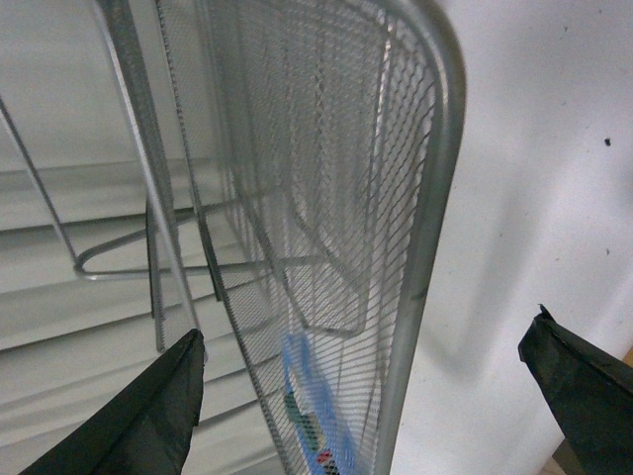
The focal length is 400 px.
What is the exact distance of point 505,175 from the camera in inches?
7.43

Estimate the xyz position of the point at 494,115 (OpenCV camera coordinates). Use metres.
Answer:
(0.085, -0.061, 0.187)

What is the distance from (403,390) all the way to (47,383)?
26.00 inches

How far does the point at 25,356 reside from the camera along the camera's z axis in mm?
556

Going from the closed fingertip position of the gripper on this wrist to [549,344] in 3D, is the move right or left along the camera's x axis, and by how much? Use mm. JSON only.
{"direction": "right", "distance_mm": 47}

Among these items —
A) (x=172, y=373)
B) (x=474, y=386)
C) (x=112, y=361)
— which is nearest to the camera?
(x=172, y=373)

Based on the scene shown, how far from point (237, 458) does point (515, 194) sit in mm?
955

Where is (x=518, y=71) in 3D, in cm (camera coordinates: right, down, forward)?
(8.8, -7.4, 17.0)

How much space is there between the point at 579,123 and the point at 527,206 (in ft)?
0.14

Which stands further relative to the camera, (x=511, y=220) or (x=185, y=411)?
(x=511, y=220)

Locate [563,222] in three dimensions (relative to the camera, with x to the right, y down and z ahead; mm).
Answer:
(104, -9, 165)

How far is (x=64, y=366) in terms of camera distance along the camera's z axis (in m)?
0.59

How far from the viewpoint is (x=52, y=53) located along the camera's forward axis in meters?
0.39

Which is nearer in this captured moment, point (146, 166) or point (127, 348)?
point (146, 166)

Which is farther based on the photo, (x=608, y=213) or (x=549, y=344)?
(x=608, y=213)

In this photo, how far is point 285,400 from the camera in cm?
25.0

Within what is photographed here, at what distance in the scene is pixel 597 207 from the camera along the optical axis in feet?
0.49

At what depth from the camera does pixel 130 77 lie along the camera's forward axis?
152 millimetres

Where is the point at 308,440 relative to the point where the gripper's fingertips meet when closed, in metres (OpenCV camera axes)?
(-0.013, 0.097, 0.136)

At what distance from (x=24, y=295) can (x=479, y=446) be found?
55.9 cm

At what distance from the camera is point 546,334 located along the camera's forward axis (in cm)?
9.3

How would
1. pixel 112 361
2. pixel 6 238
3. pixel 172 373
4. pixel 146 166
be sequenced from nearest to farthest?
pixel 172 373
pixel 146 166
pixel 6 238
pixel 112 361

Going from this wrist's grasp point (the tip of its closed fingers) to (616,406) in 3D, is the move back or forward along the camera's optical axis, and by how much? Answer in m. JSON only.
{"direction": "back", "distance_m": 0.026}

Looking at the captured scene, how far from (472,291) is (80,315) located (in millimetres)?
547

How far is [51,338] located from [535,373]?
645 millimetres

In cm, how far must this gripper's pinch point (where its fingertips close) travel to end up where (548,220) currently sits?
12.2

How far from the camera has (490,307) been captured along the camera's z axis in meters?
0.22
